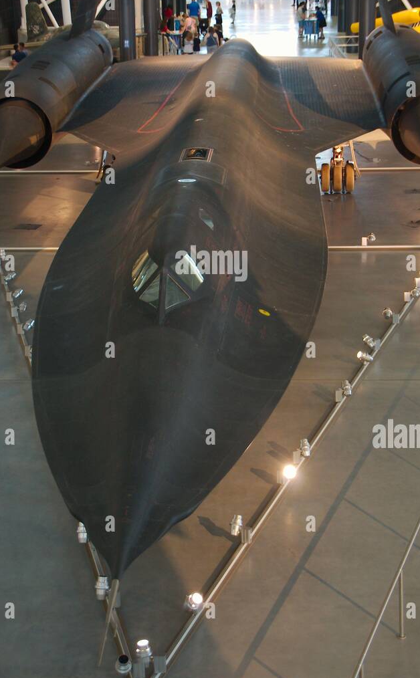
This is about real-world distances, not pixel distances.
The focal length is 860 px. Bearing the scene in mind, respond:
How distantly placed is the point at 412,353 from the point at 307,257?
1614 mm

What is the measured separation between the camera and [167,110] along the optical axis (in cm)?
1144

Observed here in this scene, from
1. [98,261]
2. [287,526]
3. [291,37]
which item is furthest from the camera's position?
[291,37]

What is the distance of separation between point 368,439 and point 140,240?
2.45 m

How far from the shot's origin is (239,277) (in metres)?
6.48

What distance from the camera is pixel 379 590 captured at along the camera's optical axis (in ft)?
17.7

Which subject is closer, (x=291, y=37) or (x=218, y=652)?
(x=218, y=652)

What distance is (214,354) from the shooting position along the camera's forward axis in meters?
5.56

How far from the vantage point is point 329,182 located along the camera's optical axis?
43.4 feet

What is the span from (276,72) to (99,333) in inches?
336

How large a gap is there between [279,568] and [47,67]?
318 inches

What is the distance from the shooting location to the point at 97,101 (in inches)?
475

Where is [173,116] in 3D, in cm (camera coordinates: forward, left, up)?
(1083, 46, 283)

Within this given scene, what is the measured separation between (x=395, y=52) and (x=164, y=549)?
814 cm

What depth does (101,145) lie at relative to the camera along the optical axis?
1053 cm

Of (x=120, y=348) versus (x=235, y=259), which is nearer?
(x=120, y=348)

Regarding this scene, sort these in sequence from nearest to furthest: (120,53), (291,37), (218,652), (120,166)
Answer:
(218,652), (120,166), (120,53), (291,37)

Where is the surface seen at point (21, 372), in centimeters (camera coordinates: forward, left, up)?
(819, 179, -32)

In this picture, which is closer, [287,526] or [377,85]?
[287,526]

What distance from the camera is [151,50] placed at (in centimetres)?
2164

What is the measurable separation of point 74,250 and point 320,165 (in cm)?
759

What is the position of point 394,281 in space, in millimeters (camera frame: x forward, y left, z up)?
(10006, -2154, 667)

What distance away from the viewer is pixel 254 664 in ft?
15.9
